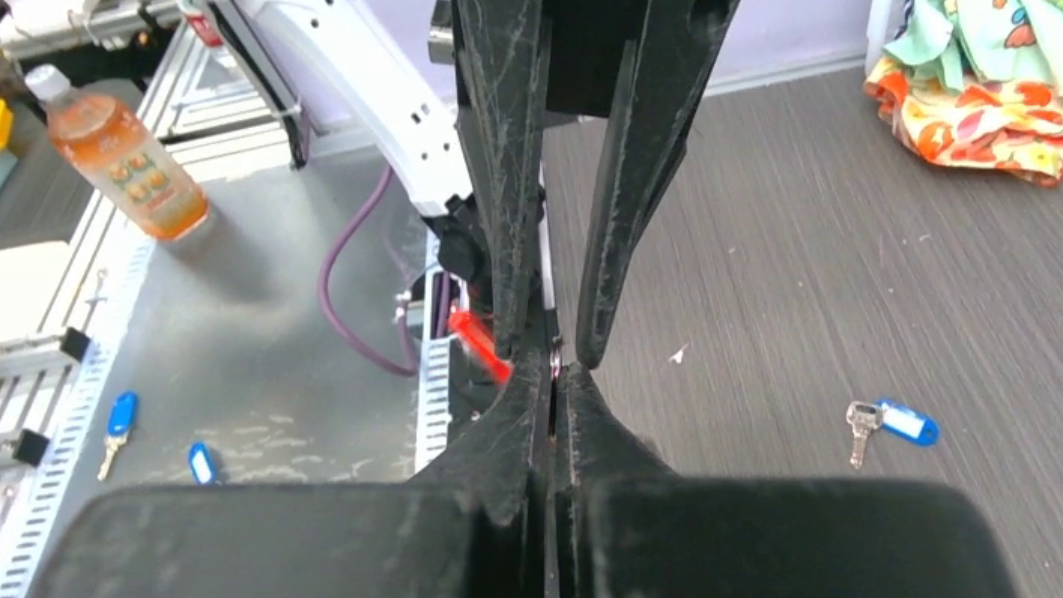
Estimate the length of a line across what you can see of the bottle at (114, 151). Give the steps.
Physical size ≈ 7.9 cm
Edges: (87, 179), (143, 123)
Size in the image = √((143 - 87)² + (179 - 123)²) = 79 px
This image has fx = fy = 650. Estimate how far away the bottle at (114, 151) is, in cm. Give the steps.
Distance = focal length × physical size / size in the image = 650 × 7.9 / 79 = 65.0 cm
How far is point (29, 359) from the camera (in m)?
0.661
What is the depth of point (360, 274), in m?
0.667
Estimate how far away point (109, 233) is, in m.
0.778
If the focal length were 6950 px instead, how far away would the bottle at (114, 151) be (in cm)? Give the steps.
Distance = focal length × physical size / size in the image = 6950 × 7.9 / 79 = 695.0 cm
